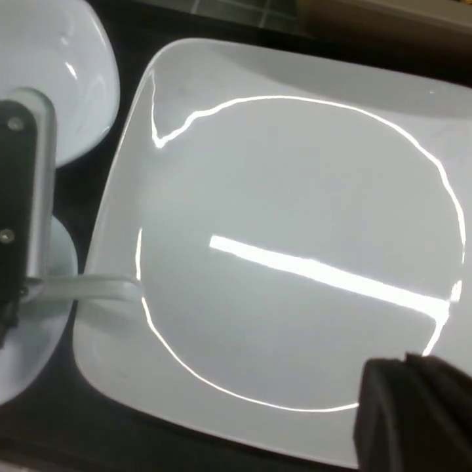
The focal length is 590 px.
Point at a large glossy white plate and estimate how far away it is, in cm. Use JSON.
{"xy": [308, 205], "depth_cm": 37.0}
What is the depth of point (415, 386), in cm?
9.6
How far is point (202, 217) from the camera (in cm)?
37.2
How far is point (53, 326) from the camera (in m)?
0.348
